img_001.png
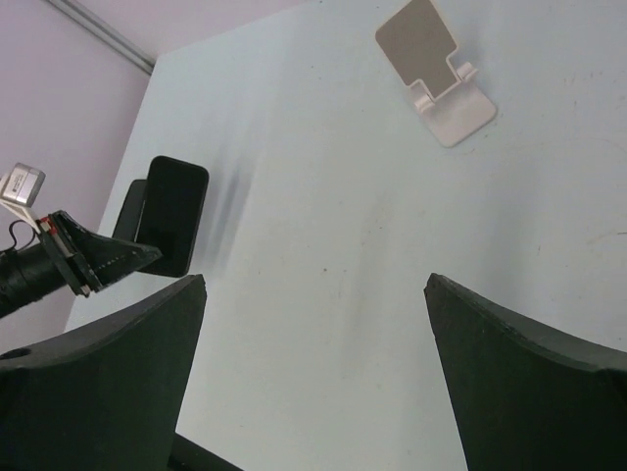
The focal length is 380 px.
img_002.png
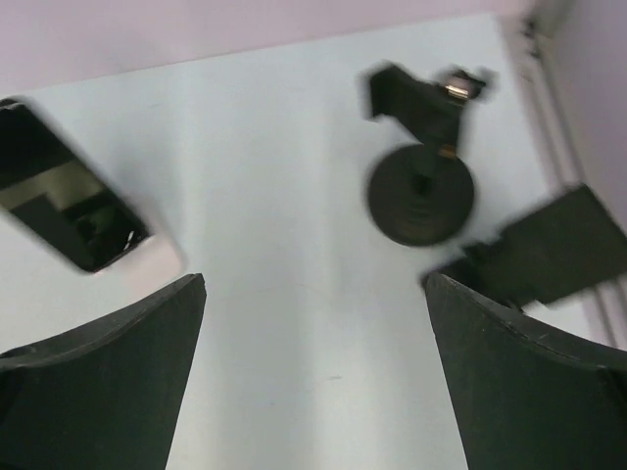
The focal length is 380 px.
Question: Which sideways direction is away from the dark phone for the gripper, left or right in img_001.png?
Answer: Right

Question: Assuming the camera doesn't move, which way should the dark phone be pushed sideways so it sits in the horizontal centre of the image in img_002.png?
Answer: Right

